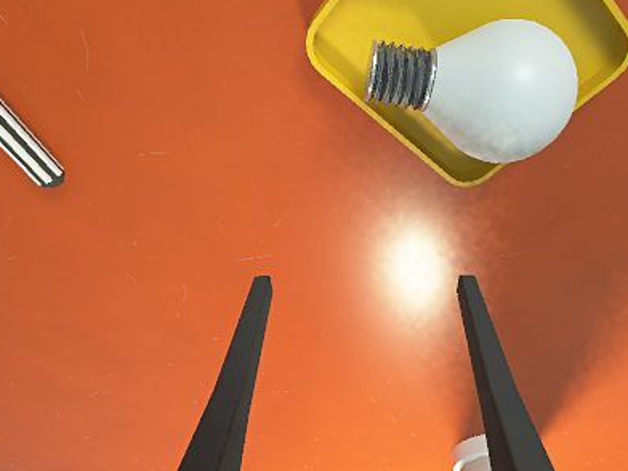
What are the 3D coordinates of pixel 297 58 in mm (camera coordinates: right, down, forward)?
(-7, -85, 228)

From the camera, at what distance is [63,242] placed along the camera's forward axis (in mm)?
321

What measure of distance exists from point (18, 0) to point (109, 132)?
0.066 m

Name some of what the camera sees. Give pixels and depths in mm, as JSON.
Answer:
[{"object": "bulb", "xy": [483, 87], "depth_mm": 173}]

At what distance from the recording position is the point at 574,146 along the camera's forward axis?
0.243 meters

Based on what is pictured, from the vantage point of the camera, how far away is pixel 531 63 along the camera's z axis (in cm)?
16.6

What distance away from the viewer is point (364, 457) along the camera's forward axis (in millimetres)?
513

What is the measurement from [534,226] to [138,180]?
0.797ft

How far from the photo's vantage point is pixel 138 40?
0.230 m

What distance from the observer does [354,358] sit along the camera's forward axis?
38.7 cm

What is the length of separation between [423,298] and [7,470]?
1.805 ft

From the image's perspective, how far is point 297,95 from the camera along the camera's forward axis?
0.786 ft

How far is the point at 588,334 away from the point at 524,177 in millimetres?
174

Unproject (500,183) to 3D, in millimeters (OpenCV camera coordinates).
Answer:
(111, -31, 262)

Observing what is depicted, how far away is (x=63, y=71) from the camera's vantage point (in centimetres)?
24.4
